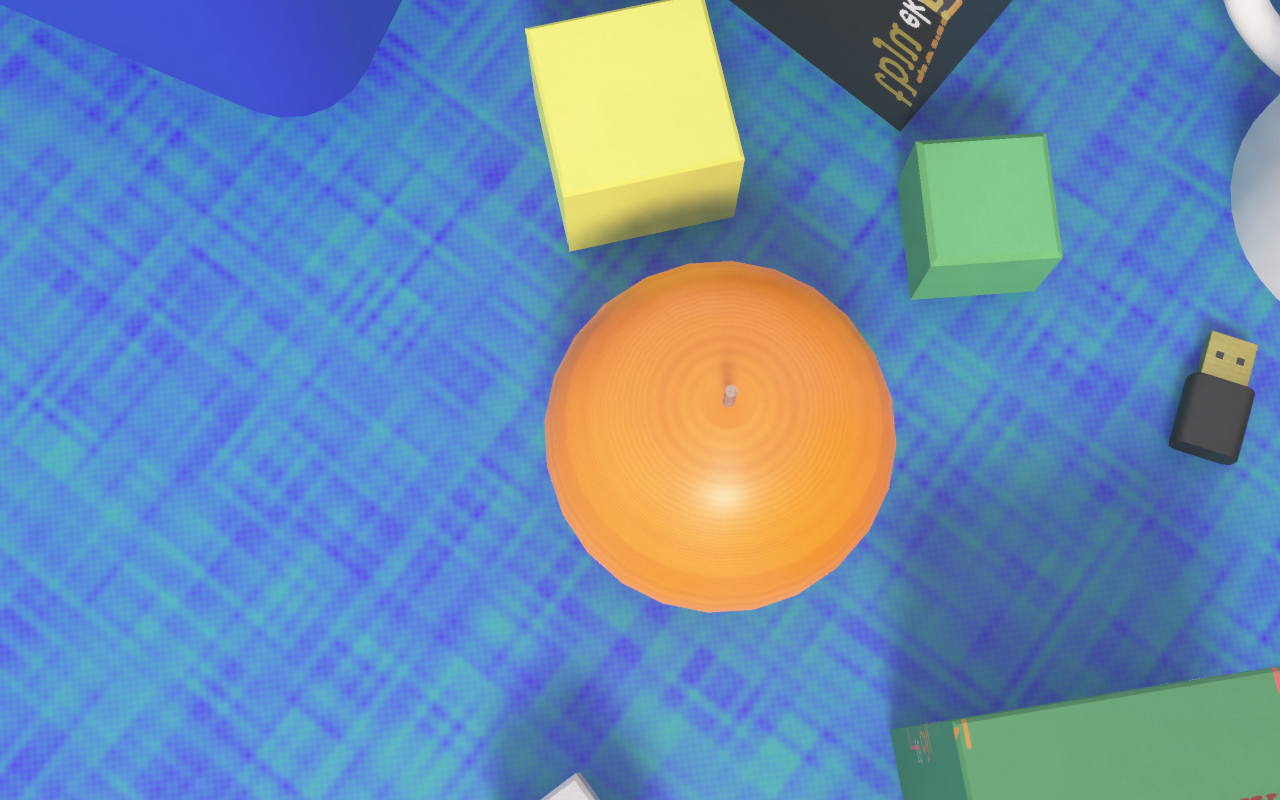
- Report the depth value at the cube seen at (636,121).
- around 38.6 cm
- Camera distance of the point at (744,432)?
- around 34.0 cm
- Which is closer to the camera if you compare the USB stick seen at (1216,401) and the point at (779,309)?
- the point at (779,309)
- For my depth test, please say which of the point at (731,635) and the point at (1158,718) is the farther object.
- the point at (731,635)
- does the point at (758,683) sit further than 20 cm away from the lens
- yes
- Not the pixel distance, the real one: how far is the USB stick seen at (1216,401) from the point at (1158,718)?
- around 11.4 cm
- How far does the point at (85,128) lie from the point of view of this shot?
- around 43.0 cm
